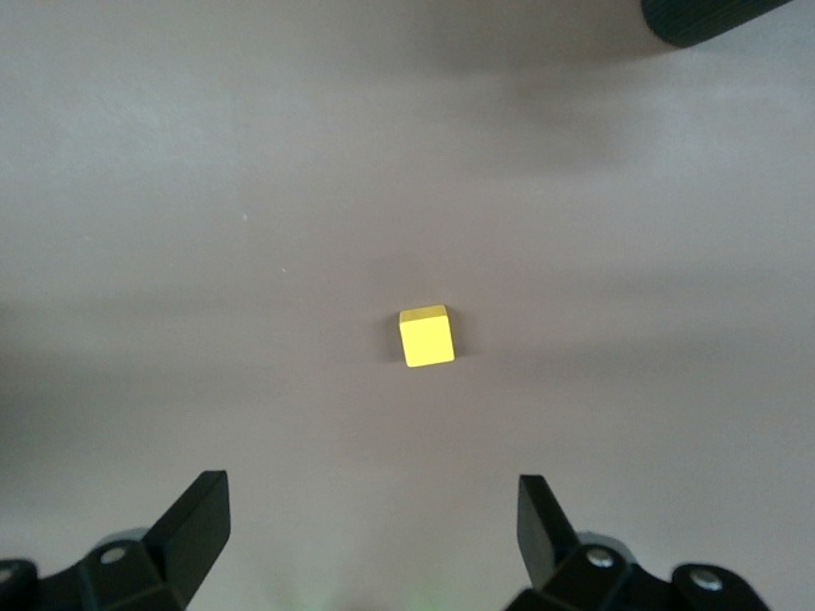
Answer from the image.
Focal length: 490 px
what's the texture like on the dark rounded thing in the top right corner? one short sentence it has fine ridges running along it.
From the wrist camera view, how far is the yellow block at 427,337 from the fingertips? Estimated at 34.5 cm.
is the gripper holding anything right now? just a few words no, it's empty
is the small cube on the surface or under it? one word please on
